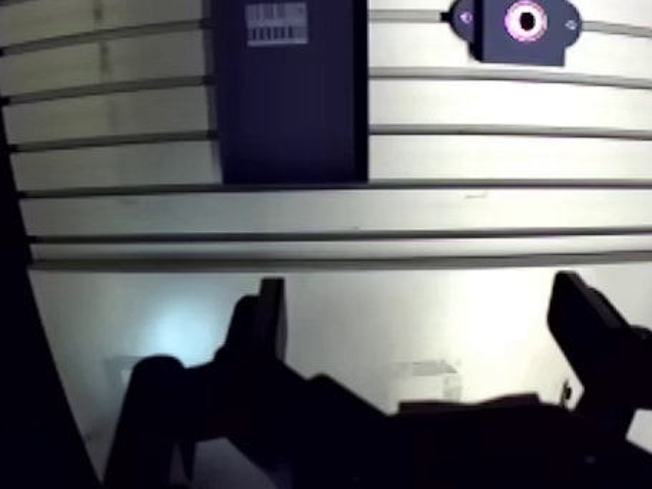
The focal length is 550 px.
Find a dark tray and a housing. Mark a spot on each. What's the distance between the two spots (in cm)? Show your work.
Dark tray: at (291, 106), depth ≈ 46.2 cm
Housing: at (492, 30), depth ≈ 41.4 cm
Gap in the image plane ≈ 17.4 cm
Depth gap = 46.2 − 41.4 = 4.8 cm
Distance = √(gap in the image plane² + depth gap²) = √(17.4² + 4.8²) = 18.0 cm
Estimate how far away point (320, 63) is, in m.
0.449
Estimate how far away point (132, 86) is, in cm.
47.2
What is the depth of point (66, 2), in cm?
43.5
